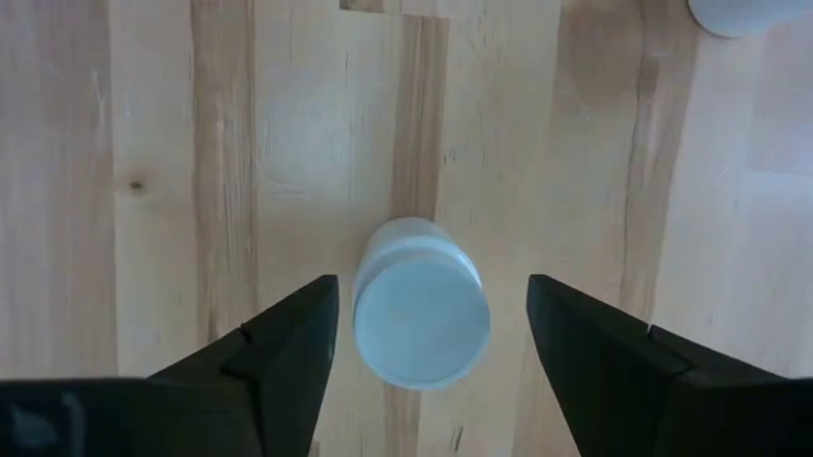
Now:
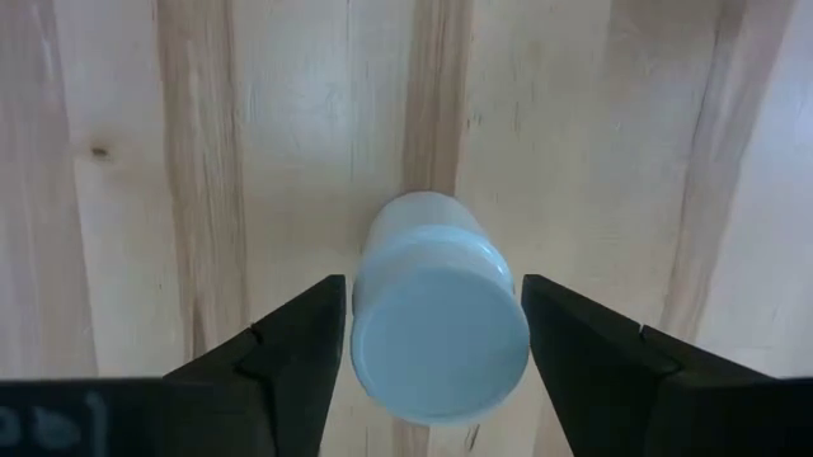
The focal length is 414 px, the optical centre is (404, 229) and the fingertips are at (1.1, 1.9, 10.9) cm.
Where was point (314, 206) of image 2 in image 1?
[317, 229]
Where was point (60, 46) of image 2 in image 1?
[112, 101]
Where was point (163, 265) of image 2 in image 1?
[184, 281]
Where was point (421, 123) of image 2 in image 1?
[406, 161]
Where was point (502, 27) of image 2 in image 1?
[470, 85]
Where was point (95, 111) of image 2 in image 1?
[136, 151]
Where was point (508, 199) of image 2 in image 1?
[479, 223]
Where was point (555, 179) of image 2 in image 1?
[517, 206]
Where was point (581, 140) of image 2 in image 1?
[535, 174]
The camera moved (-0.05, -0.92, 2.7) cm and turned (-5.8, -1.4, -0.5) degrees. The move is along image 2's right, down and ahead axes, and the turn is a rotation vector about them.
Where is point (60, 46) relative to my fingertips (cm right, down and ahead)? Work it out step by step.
Match in image 1: (112, 101)
Lens distortion: small
With the camera's turn undone = (112, 101) rotated by (5.8, 1.4, 0.5) degrees = (118, 53)
Shift in x = 118 - 60 = 58 px
Pixels from centre = 118 - 404 = -286 px
Depth = (focal length * move right - pixels from centre * move ahead) / shift = (414 * (-0.05) - (-286) * 2.7) / 58 = (-20.7 - (-772.2)) / 58 = 751.5 / 58 = 13.0 cm
Right of the camera ≈ -11.0 cm
Down from the camera ≈ -5.8 cm
From the fingertips = (right, down, depth) - fingertips = (-11.0, -5.8, 13.0) - (1.1, 1.9, 10.9) = (-12.1, -7.7, 2.1) cm
Between the fingers? no
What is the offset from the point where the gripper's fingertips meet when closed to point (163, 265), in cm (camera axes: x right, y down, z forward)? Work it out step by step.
Match in image 1: (184, 281)
Lens distortion: small
With the camera's turn undone = (184, 281) rotated by (5.8, 1.4, 0.5) degrees = (198, 237)
Shift in x = 198 - 163 = 35 px
Pixels from centre = 198 - 404 = -206 px
Depth = (focal length * move right - pixels from centre * move ahead) / shift = (414 * (-0.05) - (-206) * 2.7) / 35 = (-20.7 - (-556.2)) / 35 = 535.5 / 35 = 15.3 cm
Right of the camera = (x - centre x) * depth / focal length = (163 - 404) * 15.3 / 414 = -8.9 cm
Down from the camera = (y - centre y) * depth / focal length = (265 - 229) * 15.3 / 414 = 1.3 cm
From the fingertips = (right, down, depth) - fingertips = (-8.9, 1.3, 15.3) - (1.1, 1.9, 10.9) = (-10.0, -0.6, 4.4) cm
Between the fingers? no
